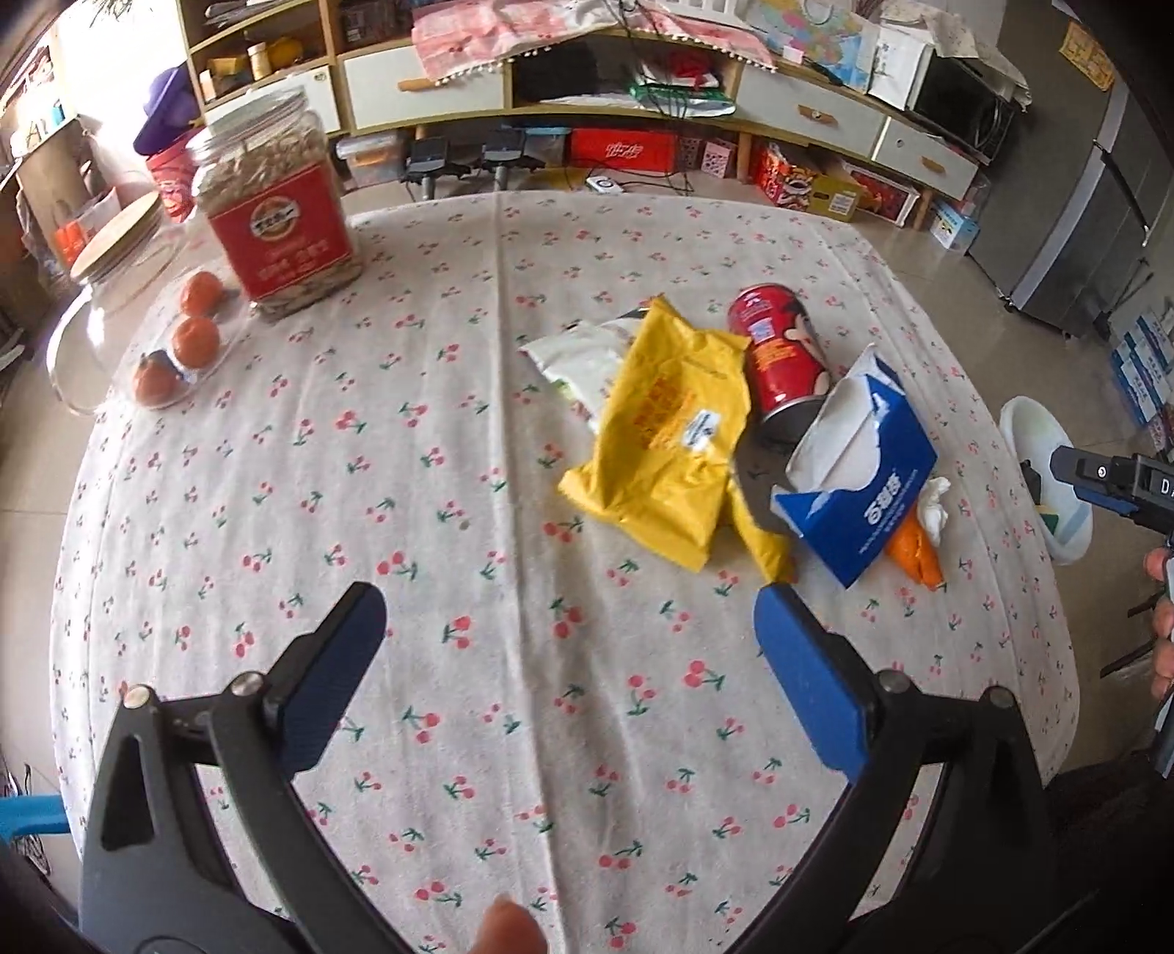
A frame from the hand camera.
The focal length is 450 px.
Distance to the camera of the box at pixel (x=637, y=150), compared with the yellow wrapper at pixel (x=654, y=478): farther.
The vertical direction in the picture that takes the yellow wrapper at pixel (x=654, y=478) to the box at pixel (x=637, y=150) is up.
